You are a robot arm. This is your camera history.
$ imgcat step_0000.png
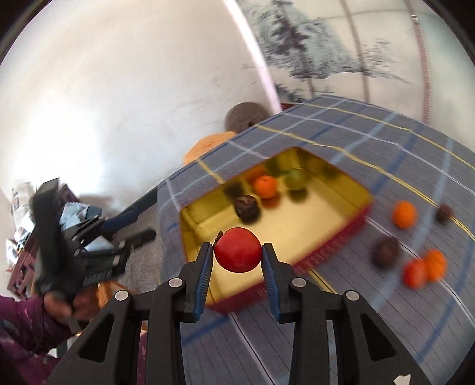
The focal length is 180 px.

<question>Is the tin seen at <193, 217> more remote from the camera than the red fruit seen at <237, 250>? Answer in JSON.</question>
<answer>{"estimate": true}</answer>
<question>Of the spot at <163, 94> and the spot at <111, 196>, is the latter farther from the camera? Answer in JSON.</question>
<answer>{"estimate": true}</answer>
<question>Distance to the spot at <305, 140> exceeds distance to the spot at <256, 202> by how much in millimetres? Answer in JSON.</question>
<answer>{"estimate_mm": 110}</answer>
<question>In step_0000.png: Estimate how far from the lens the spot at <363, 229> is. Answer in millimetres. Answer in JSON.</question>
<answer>{"estimate_mm": 197}</answer>
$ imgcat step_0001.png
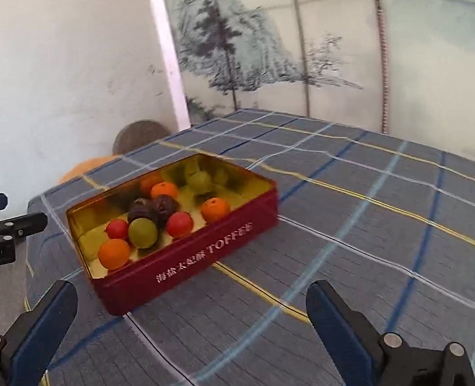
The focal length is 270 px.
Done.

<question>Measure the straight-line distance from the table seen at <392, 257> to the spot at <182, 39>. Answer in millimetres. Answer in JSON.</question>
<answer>{"estimate_mm": 1813}</answer>
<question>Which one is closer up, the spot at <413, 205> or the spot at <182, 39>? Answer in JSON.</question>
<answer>{"estimate": "spot at <413, 205>"}</answer>
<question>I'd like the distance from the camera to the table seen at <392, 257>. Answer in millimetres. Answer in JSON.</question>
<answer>{"estimate_mm": 263}</answer>
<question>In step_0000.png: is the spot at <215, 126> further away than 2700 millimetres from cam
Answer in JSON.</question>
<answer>{"estimate": false}</answer>
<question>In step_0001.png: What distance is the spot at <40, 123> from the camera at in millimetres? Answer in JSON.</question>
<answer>{"estimate_mm": 1294}</answer>
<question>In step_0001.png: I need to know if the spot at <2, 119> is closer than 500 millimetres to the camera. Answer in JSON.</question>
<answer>{"estimate": false}</answer>
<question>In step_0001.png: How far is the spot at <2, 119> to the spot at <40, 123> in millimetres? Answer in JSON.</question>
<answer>{"estimate_mm": 259}</answer>
